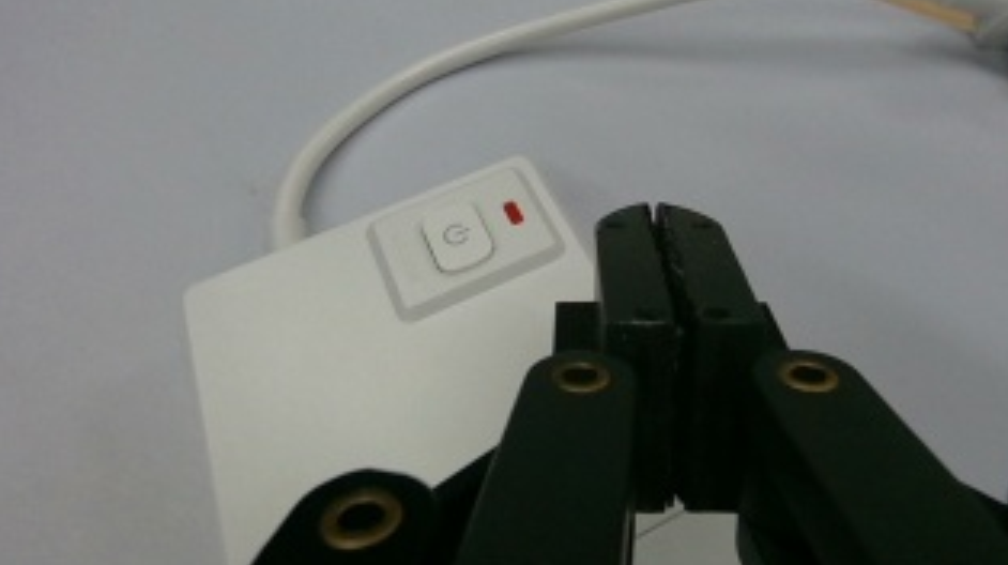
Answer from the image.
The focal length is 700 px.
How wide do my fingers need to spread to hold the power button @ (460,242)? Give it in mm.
approx. 12 mm
